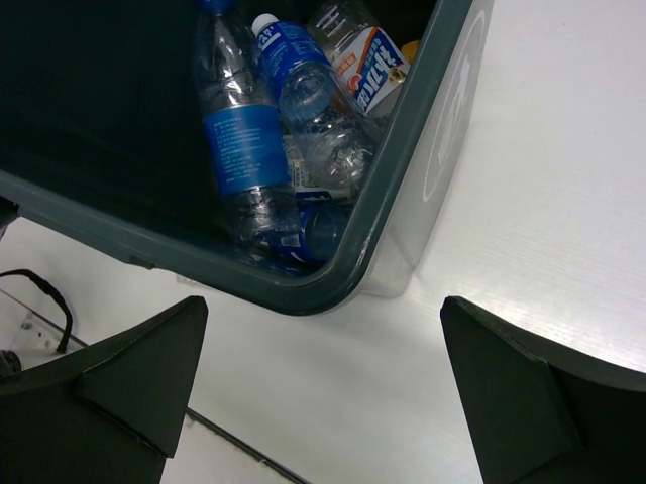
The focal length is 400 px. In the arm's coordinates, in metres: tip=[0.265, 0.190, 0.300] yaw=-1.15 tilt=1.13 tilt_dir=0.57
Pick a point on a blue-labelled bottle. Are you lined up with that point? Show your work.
Blue-labelled bottle: pixel (238, 108)
Where the gripper would land if it went straight down: (322, 304)
Gap right in the image: about -0.103 m
Gap up in the image: about 0.170 m
Image right, in the arm's axes = (cos(yaw), sin(yaw)) = (cos(-1.15), sin(-1.15)) = (0.408, -0.913)
Image up, in the arm's axes = (-sin(yaw), cos(yaw)) = (0.913, 0.408)
Move = gap right * image right + gap up * image up = -0.103 * (0.408, -0.913) + 0.170 * (0.913, 0.408) = (0.113, 0.163) m
New position = tip + move = (0.265, 0.190) + (0.113, 0.163) = (0.378, 0.353) m
Distance to move = sqrt(0.113^2 + 0.163^2) = 0.198 m
Lined up (within 0.02 m)? 0.198 >= 0.02, so no
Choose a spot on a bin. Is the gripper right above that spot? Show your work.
Bin: pixel (106, 156)
Where the gripper would land if it went straight down: (322, 304)
Gap right in the image: about -0.199 m
Gap up in the image: about 0.128 m
Image right, in the arm's axes = (cos(yaw), sin(yaw)) = (cos(-1.15), sin(-1.15)) = (0.408, -0.913)
Image up, in the arm's axes = (-sin(yaw), cos(yaw)) = (0.913, 0.408)
Move = gap right * image right + gap up * image up = -0.199 * (0.408, -0.913) + 0.128 * (0.913, 0.408) = (0.036, 0.234) m
New position = tip + move = (0.265, 0.190) + (0.036, 0.234) = (0.301, 0.424) m
Distance to move = sqrt(0.036^2 + 0.234^2) = 0.237 m
Lined up (within 0.02 m)? 0.237 >= 0.02, so no
